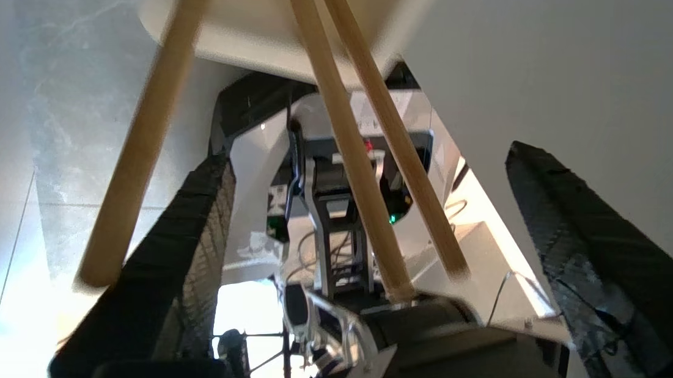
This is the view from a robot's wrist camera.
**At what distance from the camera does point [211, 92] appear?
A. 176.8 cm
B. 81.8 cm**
B. 81.8 cm

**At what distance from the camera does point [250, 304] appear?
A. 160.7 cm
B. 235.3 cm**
A. 160.7 cm

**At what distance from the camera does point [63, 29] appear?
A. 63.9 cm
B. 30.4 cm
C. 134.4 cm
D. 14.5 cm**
A. 63.9 cm

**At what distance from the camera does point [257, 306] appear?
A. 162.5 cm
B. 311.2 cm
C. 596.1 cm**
A. 162.5 cm

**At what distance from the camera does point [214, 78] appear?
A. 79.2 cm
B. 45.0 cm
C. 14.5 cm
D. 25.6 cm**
A. 79.2 cm

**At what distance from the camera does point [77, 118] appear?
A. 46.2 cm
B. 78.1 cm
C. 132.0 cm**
B. 78.1 cm

